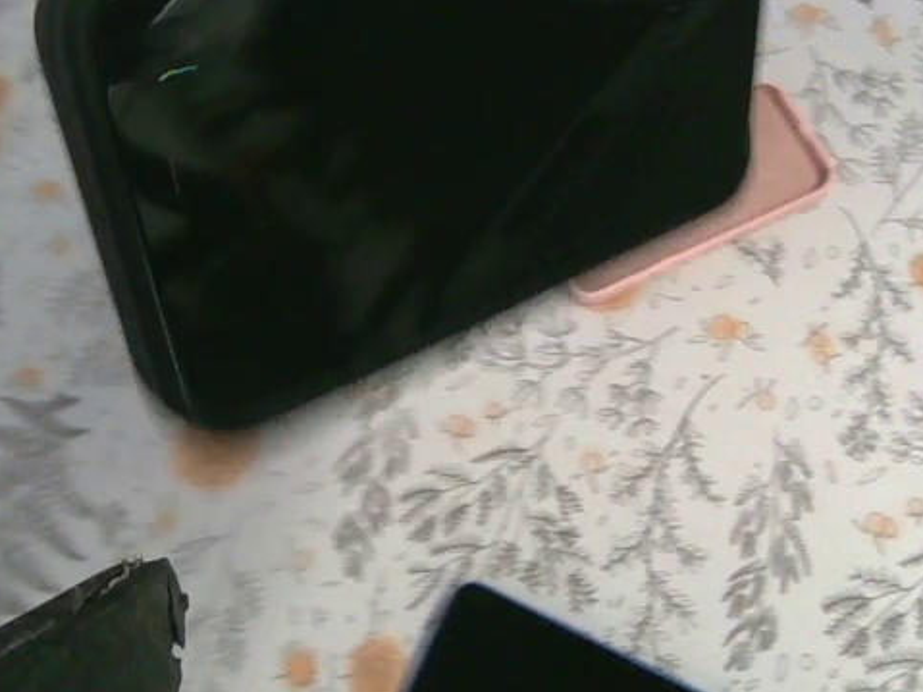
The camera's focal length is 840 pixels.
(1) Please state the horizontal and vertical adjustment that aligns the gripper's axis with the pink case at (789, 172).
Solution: Right by 11.6 centimeters, down by 5.1 centimeters
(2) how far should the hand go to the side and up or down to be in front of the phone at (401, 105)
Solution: Left by 2.7 centimeters, up by 4.5 centimeters
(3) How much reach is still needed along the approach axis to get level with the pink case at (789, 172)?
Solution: ~35.6 centimeters
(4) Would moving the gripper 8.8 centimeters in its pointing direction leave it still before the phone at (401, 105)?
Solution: No
